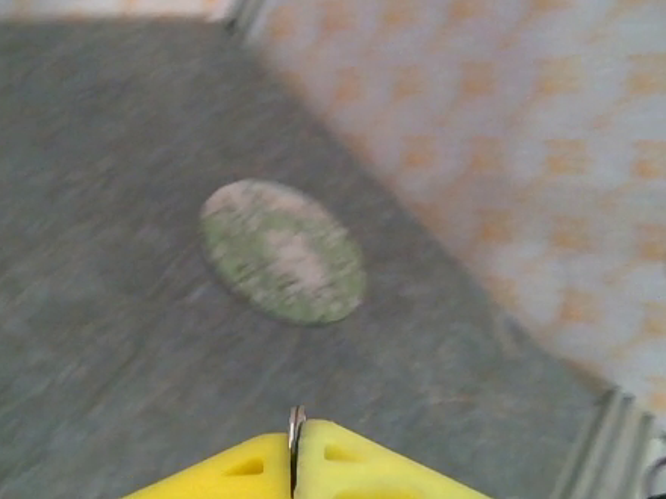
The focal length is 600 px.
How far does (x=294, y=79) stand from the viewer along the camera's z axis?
0.896 meters

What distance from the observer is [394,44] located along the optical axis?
0.793 metres

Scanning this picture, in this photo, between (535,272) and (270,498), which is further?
(535,272)

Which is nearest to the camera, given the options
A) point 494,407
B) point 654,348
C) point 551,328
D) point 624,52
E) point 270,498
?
point 270,498

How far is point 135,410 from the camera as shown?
0.400 metres

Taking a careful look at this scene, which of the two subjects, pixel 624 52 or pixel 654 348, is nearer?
pixel 624 52

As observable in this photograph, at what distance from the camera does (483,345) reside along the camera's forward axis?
66.5 cm

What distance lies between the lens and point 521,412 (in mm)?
624

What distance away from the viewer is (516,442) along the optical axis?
59.0cm

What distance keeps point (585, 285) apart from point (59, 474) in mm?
627

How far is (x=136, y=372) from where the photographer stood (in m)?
0.419

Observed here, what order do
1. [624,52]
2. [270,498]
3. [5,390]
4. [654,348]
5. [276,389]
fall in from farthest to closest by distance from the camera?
[654,348], [624,52], [276,389], [5,390], [270,498]

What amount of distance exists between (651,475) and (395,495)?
0.718 metres

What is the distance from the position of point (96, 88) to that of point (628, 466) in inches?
27.37

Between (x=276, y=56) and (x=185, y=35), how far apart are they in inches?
6.76

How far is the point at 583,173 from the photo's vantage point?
71.3cm

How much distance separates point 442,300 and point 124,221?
360mm

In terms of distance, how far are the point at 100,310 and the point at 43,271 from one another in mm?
52

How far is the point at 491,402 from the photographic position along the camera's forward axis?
0.608m

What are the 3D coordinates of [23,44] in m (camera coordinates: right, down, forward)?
(-0.318, -0.211, 0.584)

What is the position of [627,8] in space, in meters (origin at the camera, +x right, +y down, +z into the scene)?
(0.310, -0.256, 0.640)

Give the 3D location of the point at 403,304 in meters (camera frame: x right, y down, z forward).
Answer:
(0.073, 0.058, 0.635)
